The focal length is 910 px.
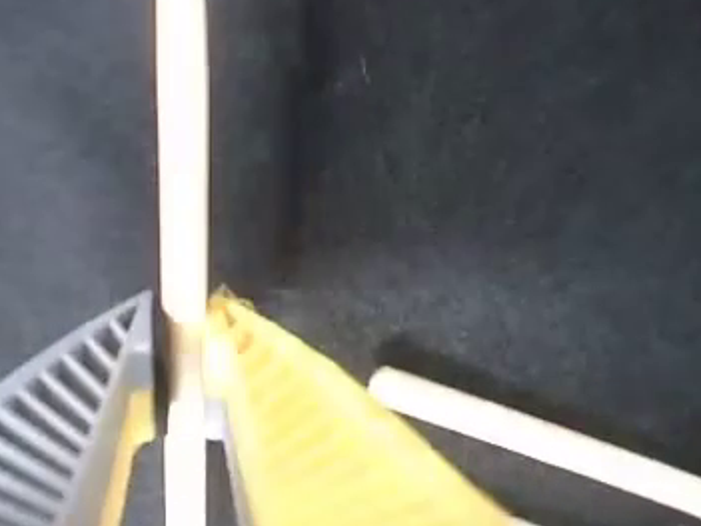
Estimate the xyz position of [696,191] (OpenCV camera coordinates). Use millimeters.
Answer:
(49, -11, 138)

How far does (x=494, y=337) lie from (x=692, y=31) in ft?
0.17

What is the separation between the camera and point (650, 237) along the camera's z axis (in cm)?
14.0

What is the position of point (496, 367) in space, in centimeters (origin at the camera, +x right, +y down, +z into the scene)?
(2.2, 1.6, 14.6)

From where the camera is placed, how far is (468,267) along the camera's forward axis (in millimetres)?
140

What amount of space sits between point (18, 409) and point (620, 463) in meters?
0.09

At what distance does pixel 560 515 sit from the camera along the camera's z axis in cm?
15.5

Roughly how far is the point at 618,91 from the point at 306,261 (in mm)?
50

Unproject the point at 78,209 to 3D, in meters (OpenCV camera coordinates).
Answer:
(-0.040, -0.008, 0.131)

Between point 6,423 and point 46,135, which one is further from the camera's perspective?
point 46,135

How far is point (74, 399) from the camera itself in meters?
0.10

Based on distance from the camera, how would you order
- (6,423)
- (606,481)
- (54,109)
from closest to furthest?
(6,423) → (54,109) → (606,481)

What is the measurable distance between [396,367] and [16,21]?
77 mm

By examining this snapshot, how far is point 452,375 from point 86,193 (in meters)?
0.06

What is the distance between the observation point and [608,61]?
0.427 feet

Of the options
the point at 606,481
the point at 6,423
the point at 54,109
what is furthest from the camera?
the point at 606,481

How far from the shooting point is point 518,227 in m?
0.14

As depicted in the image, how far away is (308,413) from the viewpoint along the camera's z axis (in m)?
0.11

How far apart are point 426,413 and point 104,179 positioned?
6.1 cm

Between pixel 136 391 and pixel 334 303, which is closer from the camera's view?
pixel 136 391

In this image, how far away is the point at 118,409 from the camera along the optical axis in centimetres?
10.4

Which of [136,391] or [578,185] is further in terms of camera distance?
[578,185]

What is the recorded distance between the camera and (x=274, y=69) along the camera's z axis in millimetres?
126
